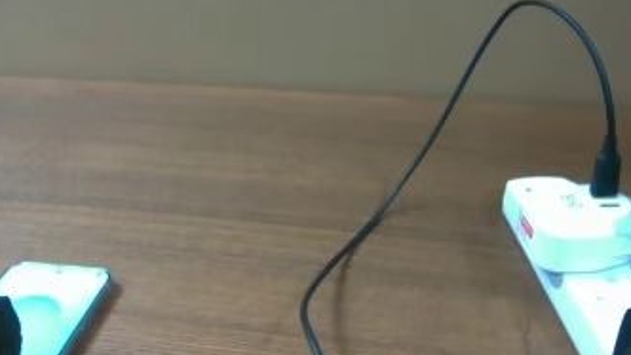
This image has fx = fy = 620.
(1) how far is the phone away from the gripper tips
A: 46 mm B: 317 mm C: 88 mm D: 167 mm
Solution: B
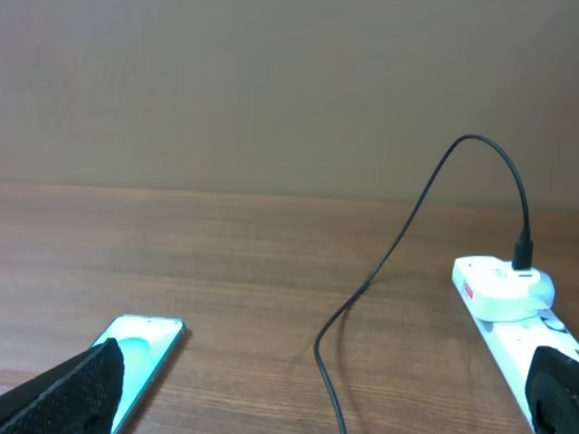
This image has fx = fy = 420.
(2) how far is the phone away from the gripper tips
A: 1315 mm B: 642 mm C: 314 mm
Solution: C
